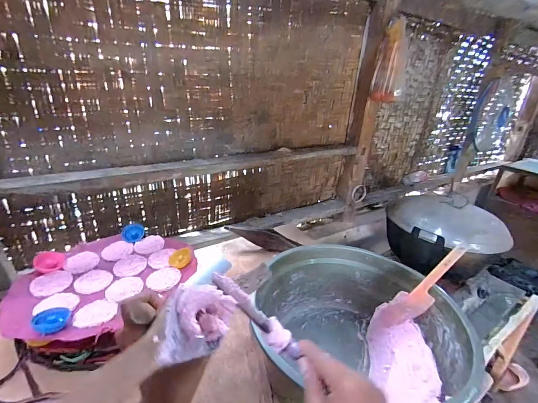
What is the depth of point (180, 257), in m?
0.755
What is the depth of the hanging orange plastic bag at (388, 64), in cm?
106.7
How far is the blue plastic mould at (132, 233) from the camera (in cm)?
86.3
